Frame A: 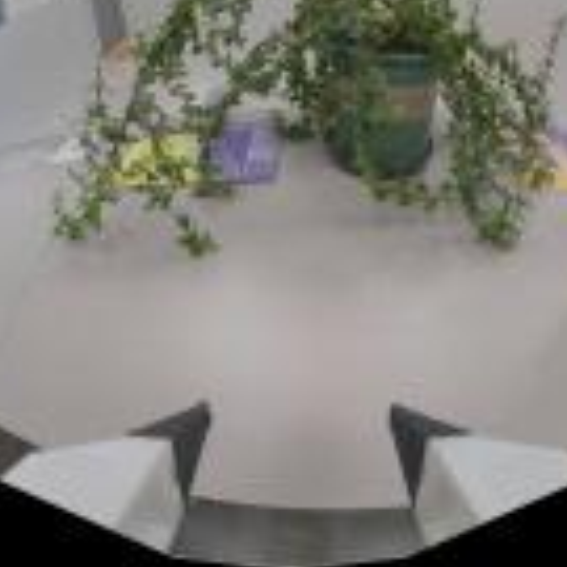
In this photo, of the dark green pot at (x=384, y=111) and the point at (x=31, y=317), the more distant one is the point at (x=31, y=317).
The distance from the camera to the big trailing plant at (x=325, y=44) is 13.5 in.
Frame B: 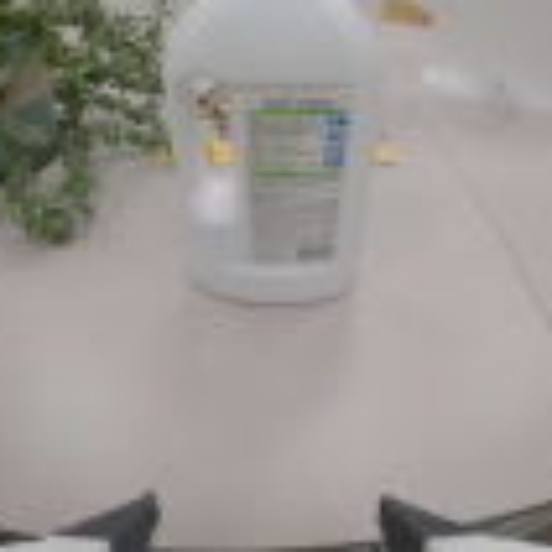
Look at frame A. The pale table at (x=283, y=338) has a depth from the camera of 12.6 in.
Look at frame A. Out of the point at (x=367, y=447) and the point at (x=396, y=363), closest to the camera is the point at (x=367, y=447).
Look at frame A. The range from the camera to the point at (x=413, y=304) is 12.9 in.
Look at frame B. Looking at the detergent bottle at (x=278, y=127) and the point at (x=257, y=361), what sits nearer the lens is the detergent bottle at (x=278, y=127).
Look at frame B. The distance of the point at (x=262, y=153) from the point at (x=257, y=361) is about 5.3 in.
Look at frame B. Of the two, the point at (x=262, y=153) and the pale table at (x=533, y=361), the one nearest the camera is the point at (x=262, y=153).
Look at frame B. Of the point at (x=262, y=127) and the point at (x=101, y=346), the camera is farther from the point at (x=101, y=346).
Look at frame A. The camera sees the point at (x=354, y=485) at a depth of 9.2 in.
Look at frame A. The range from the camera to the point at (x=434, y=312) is 12.6 in.
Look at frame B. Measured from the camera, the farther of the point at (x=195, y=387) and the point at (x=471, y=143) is the point at (x=471, y=143).
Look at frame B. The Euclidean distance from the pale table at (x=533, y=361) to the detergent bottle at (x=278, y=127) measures 9.6 in.
